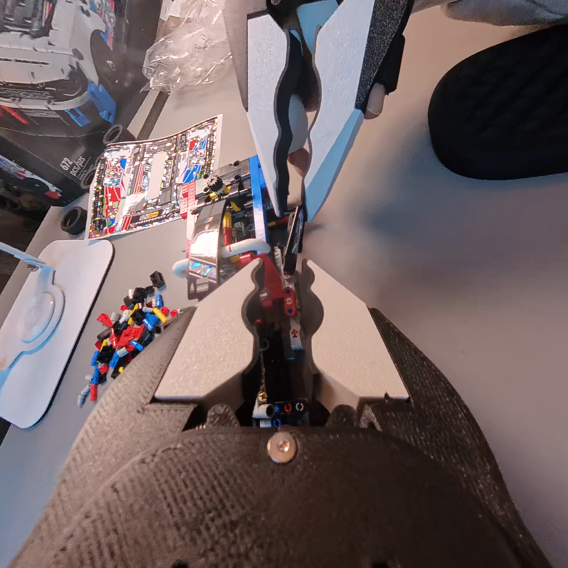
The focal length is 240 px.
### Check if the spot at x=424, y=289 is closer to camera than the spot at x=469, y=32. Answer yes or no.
Yes

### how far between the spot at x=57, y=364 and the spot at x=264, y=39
363 millimeters

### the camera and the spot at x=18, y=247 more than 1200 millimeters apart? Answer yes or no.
Yes

